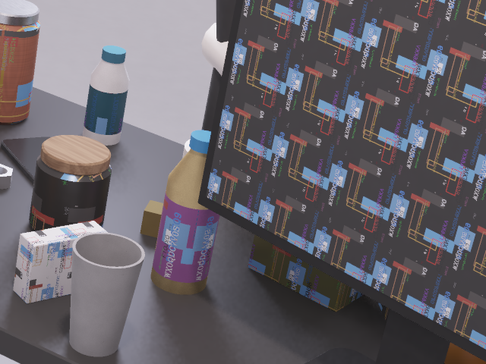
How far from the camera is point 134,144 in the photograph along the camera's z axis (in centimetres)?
171.5

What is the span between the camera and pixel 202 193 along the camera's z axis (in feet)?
4.259

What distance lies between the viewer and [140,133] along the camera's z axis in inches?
68.98

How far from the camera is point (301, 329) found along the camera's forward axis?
4.484ft

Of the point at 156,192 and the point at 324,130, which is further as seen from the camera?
the point at 156,192

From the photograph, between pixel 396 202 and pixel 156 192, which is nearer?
pixel 396 202

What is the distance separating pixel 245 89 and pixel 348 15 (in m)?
0.142

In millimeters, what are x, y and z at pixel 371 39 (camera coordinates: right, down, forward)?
(111, -123, 1129)

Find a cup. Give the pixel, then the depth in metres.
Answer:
[102, 290], 1.210 metres

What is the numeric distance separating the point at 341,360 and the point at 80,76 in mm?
2878

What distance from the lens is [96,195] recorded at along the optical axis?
1.423 metres

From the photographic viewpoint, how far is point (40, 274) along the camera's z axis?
1.306 meters

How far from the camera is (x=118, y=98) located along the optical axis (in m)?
1.672

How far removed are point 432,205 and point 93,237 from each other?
0.333m

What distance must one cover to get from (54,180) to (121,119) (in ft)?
1.002

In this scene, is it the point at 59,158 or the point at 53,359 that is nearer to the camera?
the point at 53,359

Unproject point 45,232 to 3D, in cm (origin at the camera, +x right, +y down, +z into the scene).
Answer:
(-19.9, 5.1, 131.4)

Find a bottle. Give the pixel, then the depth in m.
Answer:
(107, 97), 1.666 m

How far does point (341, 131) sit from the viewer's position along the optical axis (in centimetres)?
117.2
